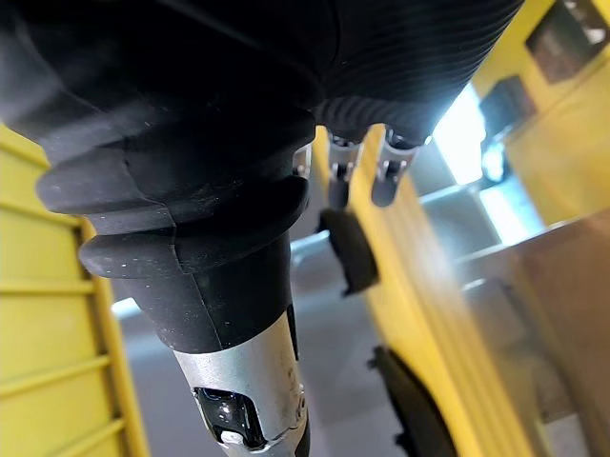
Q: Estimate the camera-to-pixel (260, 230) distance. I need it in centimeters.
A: 6.2 cm
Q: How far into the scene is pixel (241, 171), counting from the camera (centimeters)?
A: 5.8 cm
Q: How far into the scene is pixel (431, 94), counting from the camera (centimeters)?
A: 8.8 cm
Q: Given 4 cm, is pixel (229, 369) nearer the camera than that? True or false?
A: false
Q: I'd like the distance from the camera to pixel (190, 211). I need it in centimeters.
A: 5.7 cm
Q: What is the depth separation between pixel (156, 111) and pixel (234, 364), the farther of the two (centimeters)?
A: 3.3 cm
